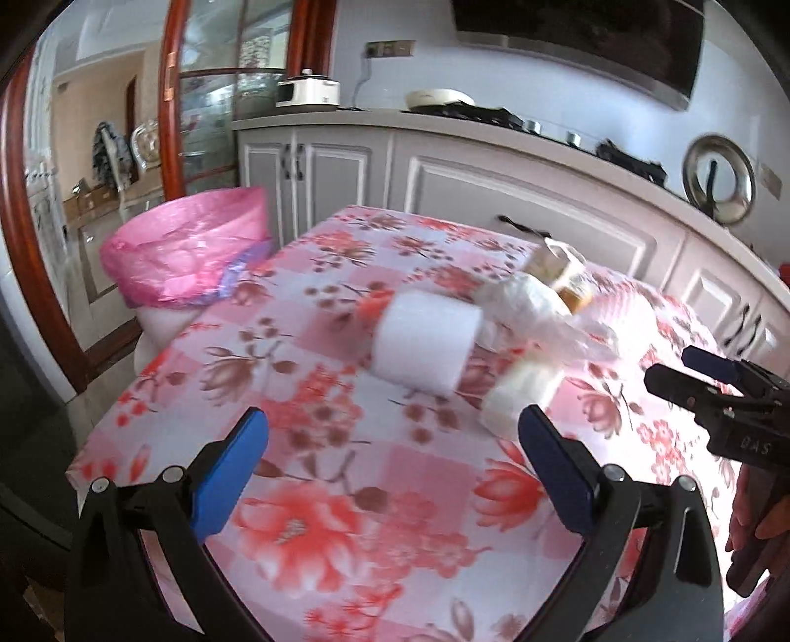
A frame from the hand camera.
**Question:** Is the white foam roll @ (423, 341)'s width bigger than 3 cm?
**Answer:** Yes

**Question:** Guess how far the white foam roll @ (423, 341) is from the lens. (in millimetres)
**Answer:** Looks like 207 mm.

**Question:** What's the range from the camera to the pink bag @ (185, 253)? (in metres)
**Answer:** About 0.254 m.

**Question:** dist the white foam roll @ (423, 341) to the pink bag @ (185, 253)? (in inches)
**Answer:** It comes to 10.0 in.

